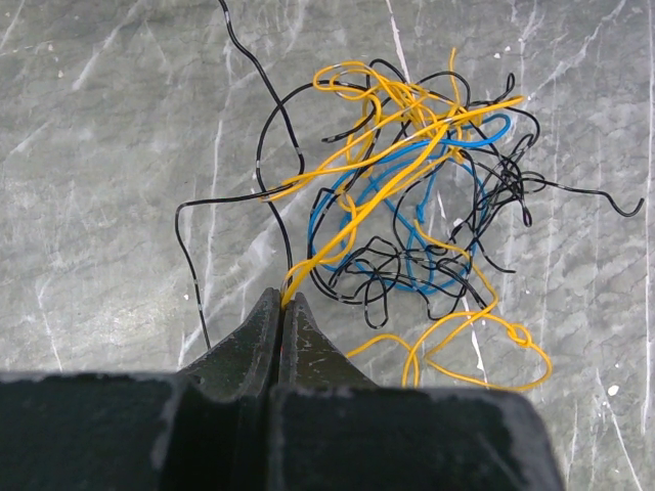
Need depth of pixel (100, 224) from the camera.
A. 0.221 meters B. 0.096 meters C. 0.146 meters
A
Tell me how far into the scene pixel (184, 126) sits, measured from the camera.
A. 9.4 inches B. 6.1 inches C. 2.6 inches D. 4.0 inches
A
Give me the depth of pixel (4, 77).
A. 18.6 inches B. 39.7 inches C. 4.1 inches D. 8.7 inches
D
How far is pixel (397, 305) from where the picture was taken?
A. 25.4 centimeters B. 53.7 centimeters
A
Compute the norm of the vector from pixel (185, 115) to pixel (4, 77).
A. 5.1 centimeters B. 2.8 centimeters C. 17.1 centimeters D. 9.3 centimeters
D
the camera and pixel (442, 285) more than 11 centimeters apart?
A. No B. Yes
B
